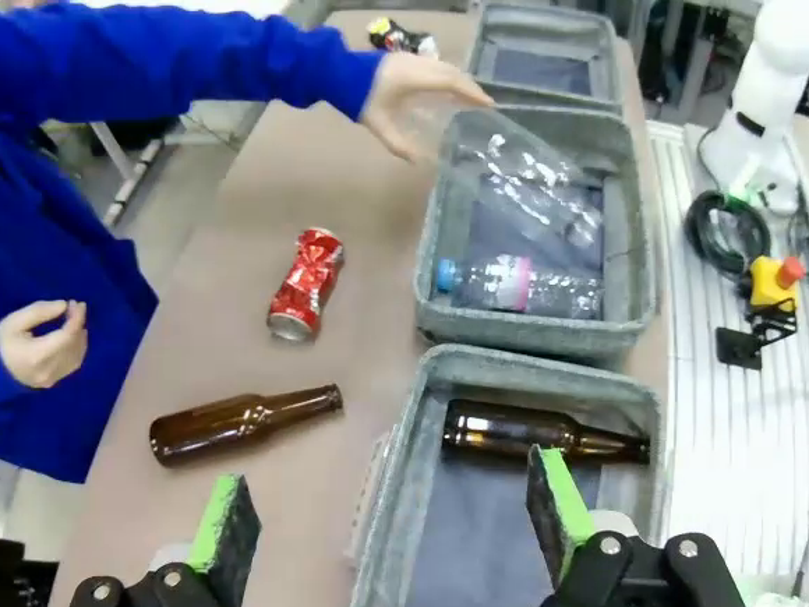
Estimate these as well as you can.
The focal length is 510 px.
how far is it the brown bottle at column 183, row 436 to the red can at column 297, row 303
Measure in millimetres. Reply in plain English. Straight-line distance, the brown bottle at column 183, row 436 to the red can at column 297, row 303: 178mm.
The red can at column 297, row 303 — how long is it? Measure in millimetres. Answer in a sentence. Taking its longest dimension, the red can at column 297, row 303 measures about 127mm.
How wide is the red can at column 297, row 303, for grasping purposes? Measure in millimetres. Answer in a sentence. The red can at column 297, row 303 is approximately 51mm in width.
Wider than 20mm? I mean the brown bottle at column 183, row 436. (Y/N) Y
